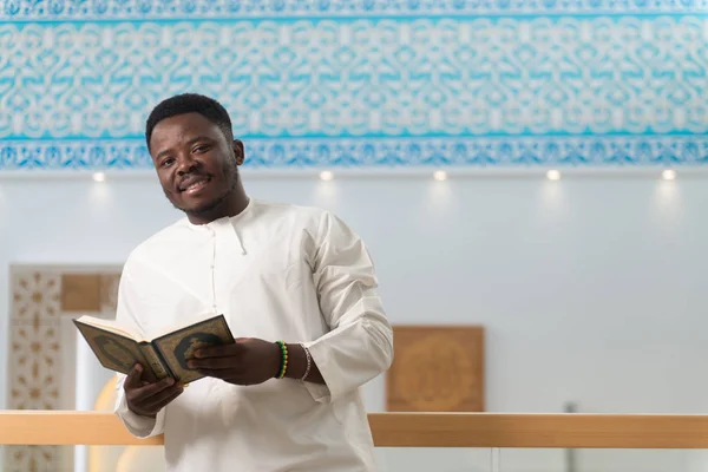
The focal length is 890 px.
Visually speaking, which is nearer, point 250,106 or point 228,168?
point 228,168

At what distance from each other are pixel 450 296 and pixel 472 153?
2.81ft

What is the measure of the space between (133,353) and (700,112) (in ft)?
14.9

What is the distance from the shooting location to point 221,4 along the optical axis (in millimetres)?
5457

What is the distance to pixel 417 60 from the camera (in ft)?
17.5

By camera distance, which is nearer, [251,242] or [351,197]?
[251,242]

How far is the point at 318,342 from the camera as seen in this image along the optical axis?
1.58 metres

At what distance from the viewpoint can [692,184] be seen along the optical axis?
17.1 ft

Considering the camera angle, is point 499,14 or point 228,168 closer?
point 228,168

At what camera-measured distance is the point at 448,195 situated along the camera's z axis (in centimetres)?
525

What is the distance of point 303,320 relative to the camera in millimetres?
1670

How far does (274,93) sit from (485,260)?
1602mm

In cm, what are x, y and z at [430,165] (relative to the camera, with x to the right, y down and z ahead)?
(45, -42, 529)

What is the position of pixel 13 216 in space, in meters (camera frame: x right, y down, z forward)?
(-2.04, -0.12, 5.34)

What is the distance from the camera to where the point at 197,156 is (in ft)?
5.58

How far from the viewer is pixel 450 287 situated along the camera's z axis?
517cm

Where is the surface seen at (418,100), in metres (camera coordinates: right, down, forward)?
(0.38, -0.80, 5.32)

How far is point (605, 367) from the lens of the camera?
5.08 meters

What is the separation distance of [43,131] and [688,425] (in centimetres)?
447

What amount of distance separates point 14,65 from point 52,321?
5.23ft

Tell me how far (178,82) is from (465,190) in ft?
6.05
